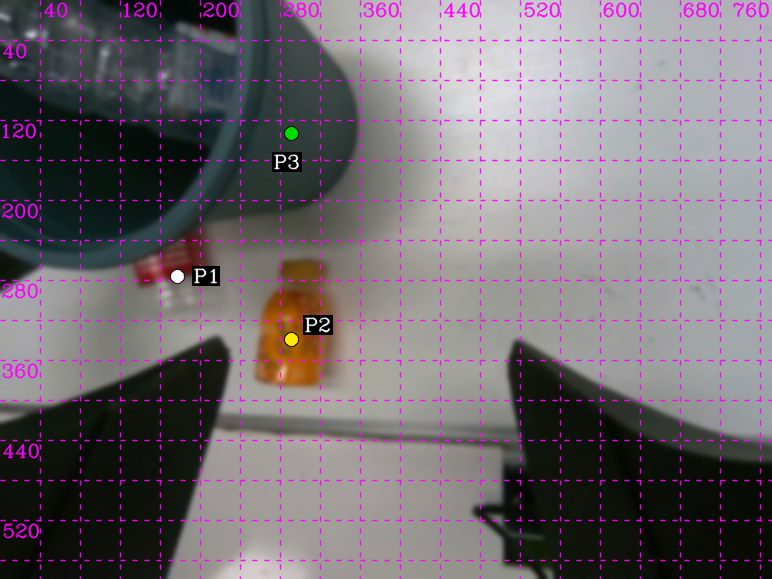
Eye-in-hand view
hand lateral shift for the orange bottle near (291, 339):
8.2 cm to the left
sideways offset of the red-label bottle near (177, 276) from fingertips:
20.9 cm to the left
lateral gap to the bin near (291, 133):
5.3 cm to the left
